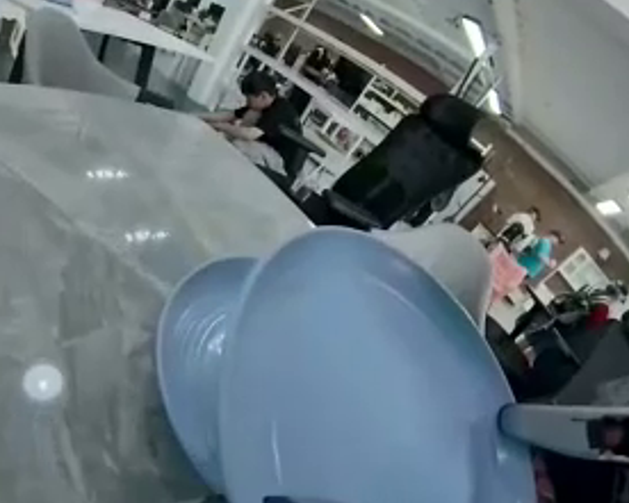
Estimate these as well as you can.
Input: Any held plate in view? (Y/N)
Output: Y
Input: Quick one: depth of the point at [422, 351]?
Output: Roughly 0.21 m
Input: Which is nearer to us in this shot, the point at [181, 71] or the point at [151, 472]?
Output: The point at [151, 472]
